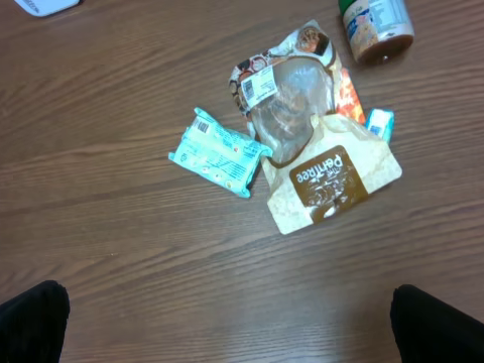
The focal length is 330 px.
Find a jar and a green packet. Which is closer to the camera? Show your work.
Jar: at (378, 26), depth ≈ 35.0 cm
Green packet: at (220, 152), depth ≈ 41.6 cm
Depths: 35.0 < 41.6
Answer: jar
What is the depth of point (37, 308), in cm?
8.1
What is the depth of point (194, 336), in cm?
42.6
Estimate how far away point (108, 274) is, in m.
0.46
